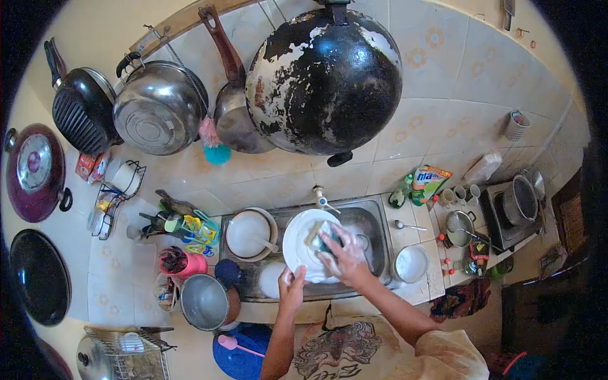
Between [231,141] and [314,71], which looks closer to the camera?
[314,71]

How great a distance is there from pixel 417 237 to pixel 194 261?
966 mm

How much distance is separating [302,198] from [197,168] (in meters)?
0.418

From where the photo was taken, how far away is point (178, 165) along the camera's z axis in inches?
21.67

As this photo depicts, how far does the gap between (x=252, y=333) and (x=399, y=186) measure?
108.8cm

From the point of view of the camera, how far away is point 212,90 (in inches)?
13.01

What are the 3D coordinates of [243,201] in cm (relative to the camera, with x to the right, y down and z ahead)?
(-23.4, 4.5, 80.2)

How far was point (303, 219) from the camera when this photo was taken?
1.653 feet

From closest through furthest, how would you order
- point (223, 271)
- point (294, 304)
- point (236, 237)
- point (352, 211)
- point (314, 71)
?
point (314, 71), point (294, 304), point (223, 271), point (236, 237), point (352, 211)

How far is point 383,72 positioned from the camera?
0.735ft

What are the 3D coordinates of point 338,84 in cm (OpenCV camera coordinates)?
(5.1, -13.8, 22.3)

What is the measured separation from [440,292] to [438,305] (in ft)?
3.105

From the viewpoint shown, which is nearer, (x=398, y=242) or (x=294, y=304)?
(x=294, y=304)

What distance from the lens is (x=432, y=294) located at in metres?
0.560

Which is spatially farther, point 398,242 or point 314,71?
point 398,242

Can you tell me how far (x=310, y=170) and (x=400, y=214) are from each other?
446 millimetres

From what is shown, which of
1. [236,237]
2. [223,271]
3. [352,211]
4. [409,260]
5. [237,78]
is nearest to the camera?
[237,78]

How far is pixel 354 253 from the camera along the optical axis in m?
0.452

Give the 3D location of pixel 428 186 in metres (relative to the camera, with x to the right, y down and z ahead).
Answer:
(0.527, -0.019, 0.669)

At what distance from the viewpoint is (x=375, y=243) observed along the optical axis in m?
0.877

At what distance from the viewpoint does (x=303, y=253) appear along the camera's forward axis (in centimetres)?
46.9

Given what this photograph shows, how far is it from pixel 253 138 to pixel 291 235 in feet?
0.839

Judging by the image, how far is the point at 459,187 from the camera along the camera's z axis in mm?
781
